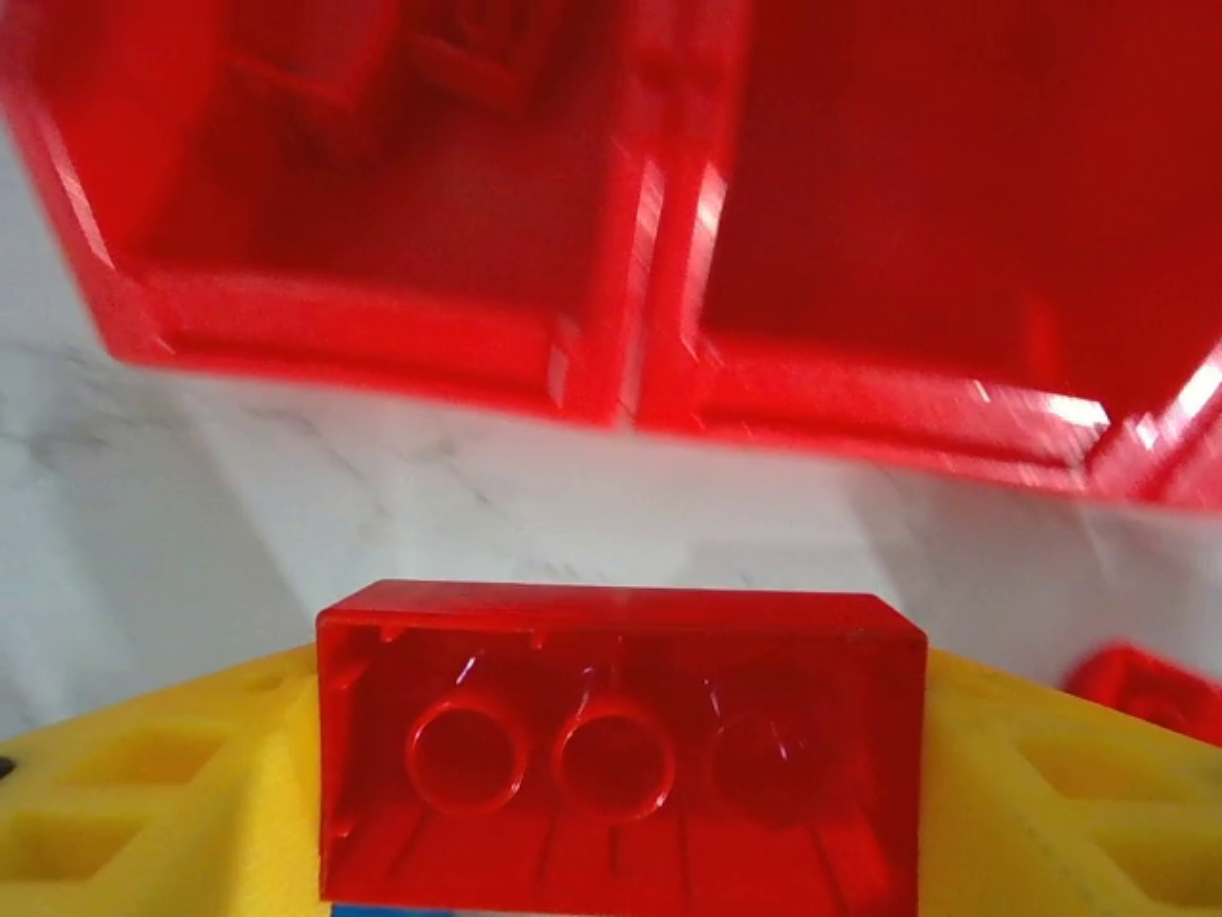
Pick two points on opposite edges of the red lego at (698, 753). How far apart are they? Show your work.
Actual span: about 6.4 cm
Opposite edges: (323, 742), (919, 760)
Span in the image = sqrt((919 - 323)^2 + (760 - 742)^2) = 596 px
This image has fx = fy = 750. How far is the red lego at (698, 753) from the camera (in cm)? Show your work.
Distance = focal length * actual span / span in the image = 750 * 6.4 / 596 = 8.1 cm
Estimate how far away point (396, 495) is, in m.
0.20
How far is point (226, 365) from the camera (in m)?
0.17
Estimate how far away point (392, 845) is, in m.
0.08
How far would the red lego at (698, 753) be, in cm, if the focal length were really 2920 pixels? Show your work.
Distance = focal length * actual span / span in the image = 2920 * 6.4 / 596 = 31.4 cm
